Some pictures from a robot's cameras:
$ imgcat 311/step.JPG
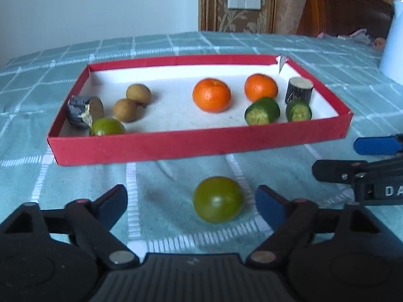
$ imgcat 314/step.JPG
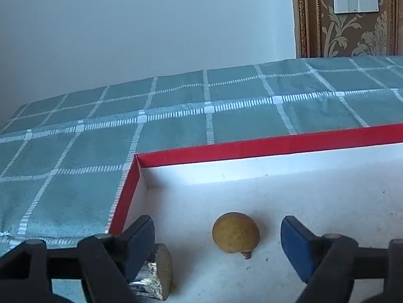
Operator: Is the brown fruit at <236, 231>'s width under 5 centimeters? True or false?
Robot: true
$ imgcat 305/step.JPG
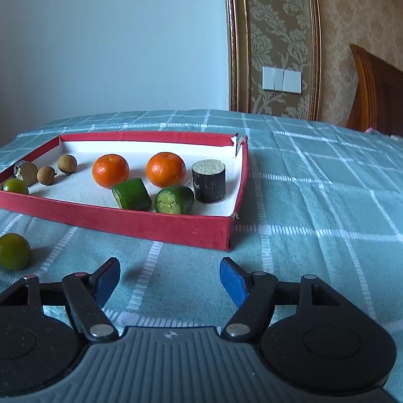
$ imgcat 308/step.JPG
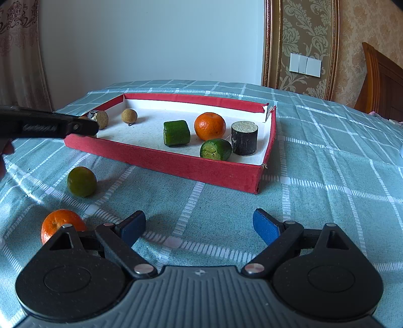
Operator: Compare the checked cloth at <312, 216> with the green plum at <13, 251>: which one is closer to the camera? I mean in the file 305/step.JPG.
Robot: Pretty sure it's the green plum.
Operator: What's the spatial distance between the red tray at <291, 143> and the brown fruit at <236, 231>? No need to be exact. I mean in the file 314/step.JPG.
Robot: I'd say 10 centimeters.
